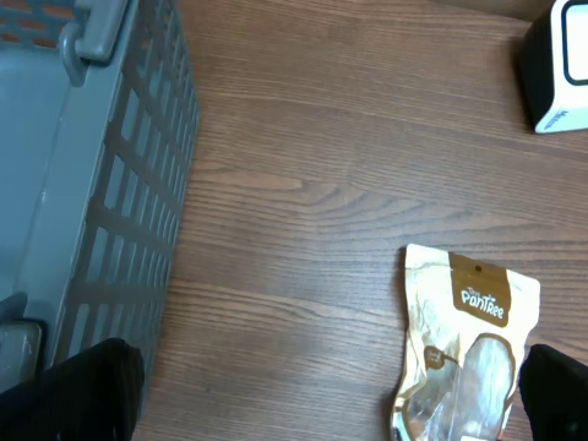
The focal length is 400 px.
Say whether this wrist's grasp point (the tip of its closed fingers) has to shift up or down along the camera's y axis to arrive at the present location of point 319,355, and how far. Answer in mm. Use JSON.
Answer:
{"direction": "down", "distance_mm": 97}

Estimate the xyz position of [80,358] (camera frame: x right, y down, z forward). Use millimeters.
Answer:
(-43, 28, 83)

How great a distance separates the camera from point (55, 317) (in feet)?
0.48

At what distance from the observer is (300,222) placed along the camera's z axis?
1.345 ft

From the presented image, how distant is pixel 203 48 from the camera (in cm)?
44.6

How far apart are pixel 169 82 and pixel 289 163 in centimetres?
17.0

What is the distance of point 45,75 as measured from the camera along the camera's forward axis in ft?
1.39

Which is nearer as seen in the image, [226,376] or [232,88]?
[226,376]

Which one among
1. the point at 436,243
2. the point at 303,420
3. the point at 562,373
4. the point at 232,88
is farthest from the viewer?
the point at 232,88

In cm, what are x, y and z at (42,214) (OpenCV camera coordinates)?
(-9.4, -0.2, 15.6)

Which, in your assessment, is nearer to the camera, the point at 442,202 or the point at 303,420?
the point at 303,420

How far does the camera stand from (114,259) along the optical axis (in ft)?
0.71

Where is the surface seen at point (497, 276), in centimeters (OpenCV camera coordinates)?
(20.7, 5.7, 38.6)

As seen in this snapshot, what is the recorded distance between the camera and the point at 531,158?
427mm

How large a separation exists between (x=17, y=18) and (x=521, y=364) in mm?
574

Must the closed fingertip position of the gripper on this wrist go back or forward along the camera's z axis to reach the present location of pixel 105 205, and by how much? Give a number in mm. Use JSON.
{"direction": "forward", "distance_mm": 101}

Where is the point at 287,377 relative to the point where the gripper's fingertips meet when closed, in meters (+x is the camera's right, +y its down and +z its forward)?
(-0.013, 0.116, 0.286)

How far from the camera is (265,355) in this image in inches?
15.14

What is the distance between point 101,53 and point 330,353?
0.32 meters

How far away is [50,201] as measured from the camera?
158 millimetres

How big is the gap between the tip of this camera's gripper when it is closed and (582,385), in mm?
53

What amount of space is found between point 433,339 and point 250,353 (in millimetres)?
173

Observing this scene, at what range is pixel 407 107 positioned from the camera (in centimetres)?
43.7

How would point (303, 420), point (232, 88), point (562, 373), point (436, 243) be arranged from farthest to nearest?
point (232, 88)
point (436, 243)
point (303, 420)
point (562, 373)

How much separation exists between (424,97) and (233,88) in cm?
21.3

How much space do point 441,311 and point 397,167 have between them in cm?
15.9

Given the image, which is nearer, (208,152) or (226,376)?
(226,376)
